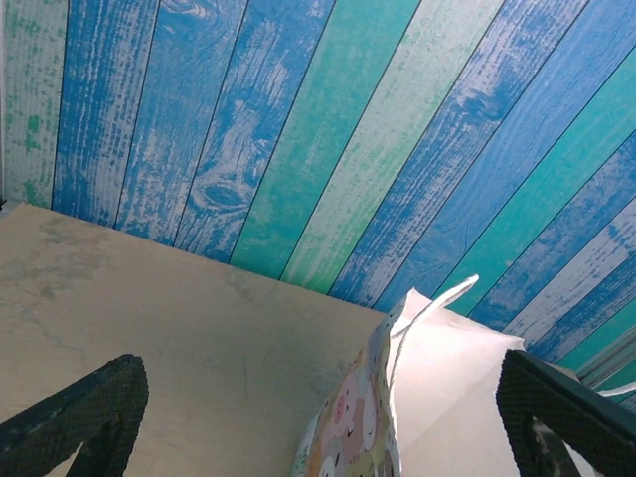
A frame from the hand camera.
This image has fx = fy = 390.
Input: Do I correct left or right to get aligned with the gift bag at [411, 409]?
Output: right
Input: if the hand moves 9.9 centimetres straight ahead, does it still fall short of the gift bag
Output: yep
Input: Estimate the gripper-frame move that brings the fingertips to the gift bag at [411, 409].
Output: right by 9.3 centimetres, then down by 26.5 centimetres, then forward by 20.5 centimetres
